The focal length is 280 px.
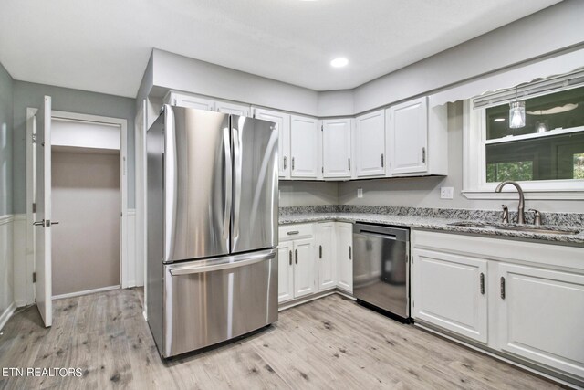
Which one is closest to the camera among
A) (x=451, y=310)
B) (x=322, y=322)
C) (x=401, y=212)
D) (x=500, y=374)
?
(x=500, y=374)

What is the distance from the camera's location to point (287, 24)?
2.11 m

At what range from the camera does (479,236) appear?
2.00 metres

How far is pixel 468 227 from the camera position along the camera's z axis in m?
2.07

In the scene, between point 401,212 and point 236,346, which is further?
point 401,212

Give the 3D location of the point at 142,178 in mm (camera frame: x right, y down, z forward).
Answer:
(-1892, -208, 3523)

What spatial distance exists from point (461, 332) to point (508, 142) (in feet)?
5.45

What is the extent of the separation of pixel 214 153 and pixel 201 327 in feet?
4.19

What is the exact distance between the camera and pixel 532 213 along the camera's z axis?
2178 mm

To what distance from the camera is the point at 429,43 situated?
2381mm

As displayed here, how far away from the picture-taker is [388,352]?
207 cm

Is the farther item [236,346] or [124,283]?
[124,283]

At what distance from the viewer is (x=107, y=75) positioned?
9.61ft

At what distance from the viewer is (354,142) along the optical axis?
3441 millimetres

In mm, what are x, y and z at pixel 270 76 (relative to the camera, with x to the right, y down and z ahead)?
(-234, -1297, 3037)

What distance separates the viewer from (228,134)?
211cm

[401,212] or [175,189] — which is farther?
[401,212]

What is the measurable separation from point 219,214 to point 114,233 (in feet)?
9.77

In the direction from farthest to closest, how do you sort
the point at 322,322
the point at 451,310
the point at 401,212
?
the point at 401,212 → the point at 322,322 → the point at 451,310

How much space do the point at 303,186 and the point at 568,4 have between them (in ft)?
8.98

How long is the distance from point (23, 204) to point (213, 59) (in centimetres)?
262

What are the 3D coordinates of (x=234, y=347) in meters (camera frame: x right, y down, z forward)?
(-0.45, 1.19, 2.18)

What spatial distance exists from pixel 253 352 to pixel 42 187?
2327 millimetres
